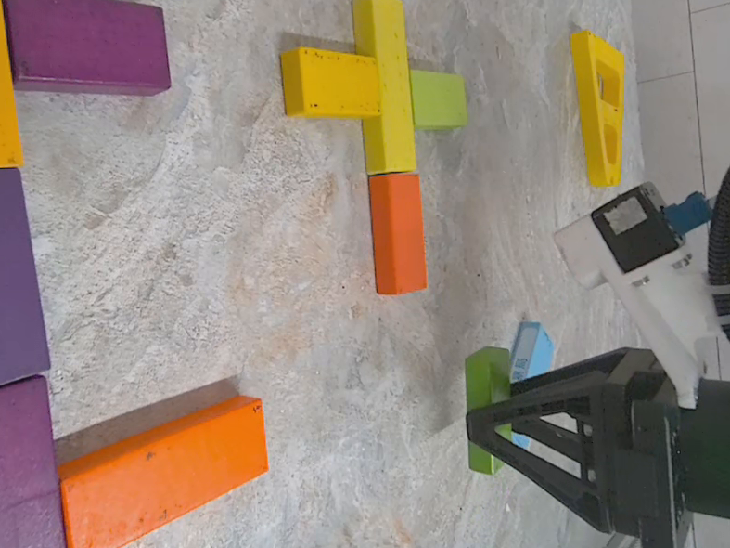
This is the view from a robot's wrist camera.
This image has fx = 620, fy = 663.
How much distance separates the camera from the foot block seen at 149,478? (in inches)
8.5 in

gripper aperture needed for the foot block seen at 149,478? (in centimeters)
3.2 cm

